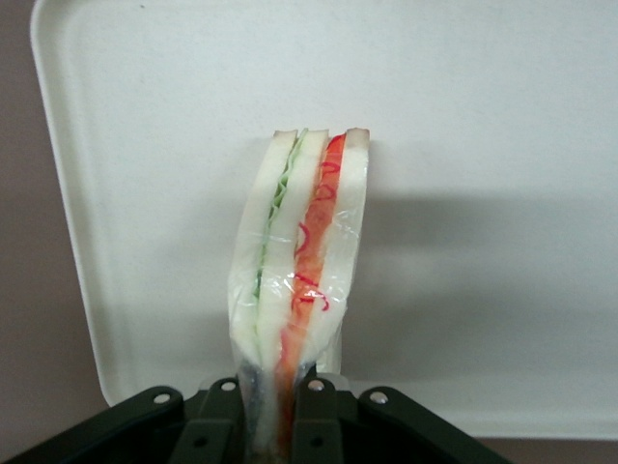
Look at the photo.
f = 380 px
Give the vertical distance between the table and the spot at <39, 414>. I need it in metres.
About 0.00 metres
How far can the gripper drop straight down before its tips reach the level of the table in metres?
About 0.07 metres
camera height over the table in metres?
About 0.21 metres
